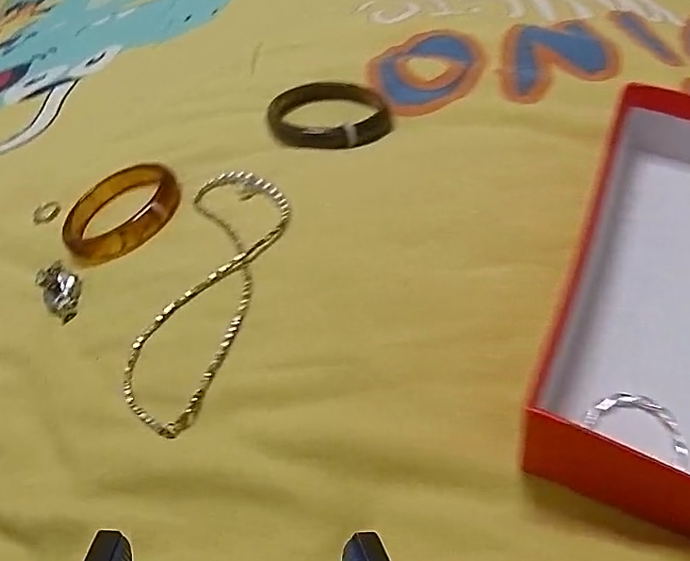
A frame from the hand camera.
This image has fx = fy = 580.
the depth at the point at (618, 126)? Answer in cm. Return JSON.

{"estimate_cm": 25.2}

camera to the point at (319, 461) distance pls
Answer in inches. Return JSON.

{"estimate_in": 7.5}

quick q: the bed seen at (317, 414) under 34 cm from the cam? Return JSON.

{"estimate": true}

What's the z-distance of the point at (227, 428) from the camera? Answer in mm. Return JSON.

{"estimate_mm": 205}

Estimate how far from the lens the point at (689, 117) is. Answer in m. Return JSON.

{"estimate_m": 0.255}

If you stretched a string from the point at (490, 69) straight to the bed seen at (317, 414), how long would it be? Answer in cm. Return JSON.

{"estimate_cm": 27.5}

